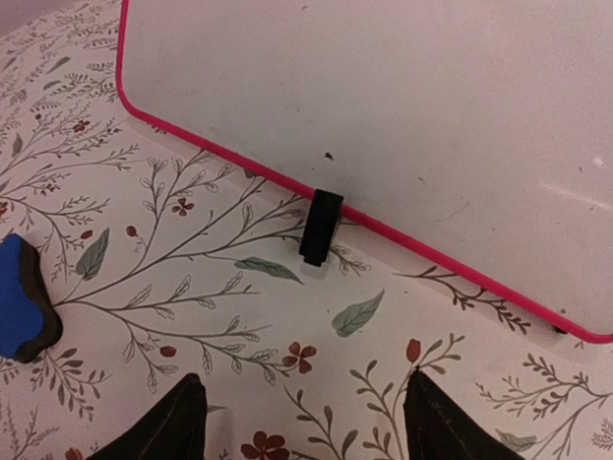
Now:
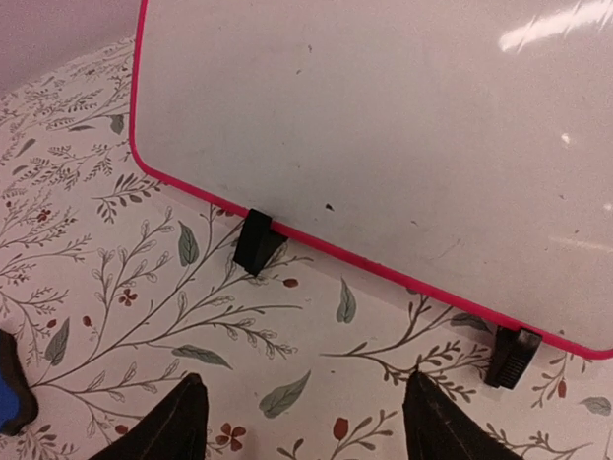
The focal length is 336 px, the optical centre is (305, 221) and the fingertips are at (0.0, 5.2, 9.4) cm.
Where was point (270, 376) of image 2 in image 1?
[343, 294]
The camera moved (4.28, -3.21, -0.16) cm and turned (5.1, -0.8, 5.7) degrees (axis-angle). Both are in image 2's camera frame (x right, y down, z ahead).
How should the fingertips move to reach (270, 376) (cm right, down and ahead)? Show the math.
Same point in image 1: (343, 294)
Lens distortion: large, but it has little effect on this depth
Without the rotation = (343, 294) rotated by (-5.1, 0.8, -5.7) degrees = (357, 322)
Disparity in x = 357 - 270 = 87 px
Pixels from centre = 357 - 305 = 52 px
Depth = (focal length * move right - pixels from centre * move ahead) / disparity = (336 * 4.28 - 52 * (-0.16)) / 87 = (1438.08 - (-8.32)) / 87 = 1446.4 / 87 = 16.6 cm
Right of the camera: about -1.9 cm
Down from the camera: about 8.3 cm
Offset = (right, down, depth) - fingertips = (-1.9, 8.3, 16.6) - (0.0, 5.2, 9.4) = (-1.9, 3.1, 7.2) cm
If I closed now, would that point be between the fingertips? no
